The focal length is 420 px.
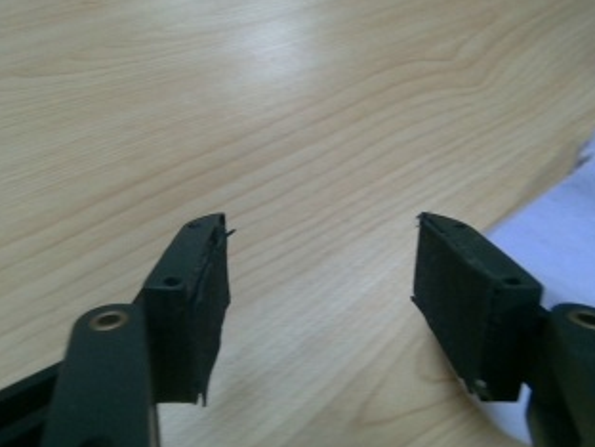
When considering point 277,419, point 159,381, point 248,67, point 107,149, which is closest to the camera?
point 159,381

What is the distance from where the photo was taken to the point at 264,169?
0.639ft

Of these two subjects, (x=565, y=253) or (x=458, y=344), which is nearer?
(x=458, y=344)

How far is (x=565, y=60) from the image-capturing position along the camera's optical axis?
259 millimetres

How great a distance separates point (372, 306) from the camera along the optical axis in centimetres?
16.2

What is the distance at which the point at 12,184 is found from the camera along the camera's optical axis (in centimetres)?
17.9

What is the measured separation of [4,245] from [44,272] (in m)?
0.023

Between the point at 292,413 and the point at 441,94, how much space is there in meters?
0.184

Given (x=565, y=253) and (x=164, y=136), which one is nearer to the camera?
(x=565, y=253)

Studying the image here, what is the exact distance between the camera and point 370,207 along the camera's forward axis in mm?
188

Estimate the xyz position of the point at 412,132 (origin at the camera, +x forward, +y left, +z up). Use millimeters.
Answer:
(215, -59, 47)

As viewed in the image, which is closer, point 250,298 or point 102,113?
point 250,298

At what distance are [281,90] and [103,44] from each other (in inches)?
4.28

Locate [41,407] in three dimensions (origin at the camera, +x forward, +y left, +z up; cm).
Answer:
(6.1, 3.9, -2.8)

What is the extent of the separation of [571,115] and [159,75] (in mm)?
227

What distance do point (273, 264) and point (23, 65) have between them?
18.3 centimetres

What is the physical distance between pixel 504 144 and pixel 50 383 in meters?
0.220

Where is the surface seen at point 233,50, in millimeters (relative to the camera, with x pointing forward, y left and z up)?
(240, 38, 101)

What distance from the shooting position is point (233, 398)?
5.53 inches

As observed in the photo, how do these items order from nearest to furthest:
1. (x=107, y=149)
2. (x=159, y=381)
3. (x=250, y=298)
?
(x=159, y=381) → (x=250, y=298) → (x=107, y=149)

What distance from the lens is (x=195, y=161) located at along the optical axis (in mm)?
194

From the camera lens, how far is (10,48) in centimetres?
22.7

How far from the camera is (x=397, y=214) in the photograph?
187mm
